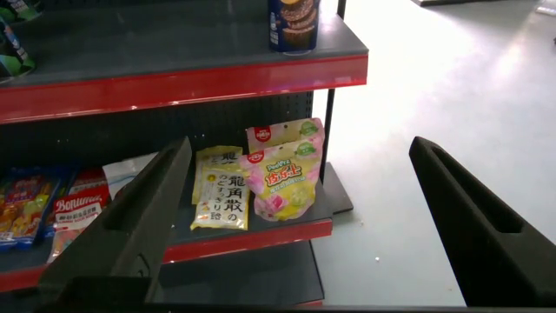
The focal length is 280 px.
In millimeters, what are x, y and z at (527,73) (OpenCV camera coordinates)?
(1991, -654, 2273)

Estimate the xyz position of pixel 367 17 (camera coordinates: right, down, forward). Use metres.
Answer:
(0.933, -1.432, 2.969)

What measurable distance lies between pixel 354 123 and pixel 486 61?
1.47m

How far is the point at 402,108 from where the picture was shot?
77.80 inches

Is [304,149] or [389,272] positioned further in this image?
[389,272]

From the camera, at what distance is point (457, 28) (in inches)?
111.21

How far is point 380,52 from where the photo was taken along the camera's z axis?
97.26 inches

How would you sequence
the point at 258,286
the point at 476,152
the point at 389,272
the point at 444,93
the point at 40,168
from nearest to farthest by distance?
1. the point at 40,168
2. the point at 258,286
3. the point at 389,272
4. the point at 476,152
5. the point at 444,93

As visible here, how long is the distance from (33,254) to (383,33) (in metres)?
2.97

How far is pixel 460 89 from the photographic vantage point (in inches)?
83.47

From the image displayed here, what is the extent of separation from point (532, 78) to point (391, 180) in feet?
5.57

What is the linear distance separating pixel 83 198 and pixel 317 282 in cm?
76.5

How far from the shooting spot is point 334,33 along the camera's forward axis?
439mm

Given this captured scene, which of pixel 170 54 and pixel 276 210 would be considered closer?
pixel 170 54

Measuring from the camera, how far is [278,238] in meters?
0.70

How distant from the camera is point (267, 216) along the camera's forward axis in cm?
69.4

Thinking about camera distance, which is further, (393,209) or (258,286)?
(393,209)

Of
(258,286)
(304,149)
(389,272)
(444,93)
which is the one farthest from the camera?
(444,93)

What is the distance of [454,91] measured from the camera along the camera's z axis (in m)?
2.10

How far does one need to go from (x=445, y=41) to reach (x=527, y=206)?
179.6 cm

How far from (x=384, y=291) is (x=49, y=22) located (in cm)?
131.7

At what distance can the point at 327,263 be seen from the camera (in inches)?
48.56

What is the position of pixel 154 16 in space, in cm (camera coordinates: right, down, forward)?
(-22.3, -25.3, 51.8)
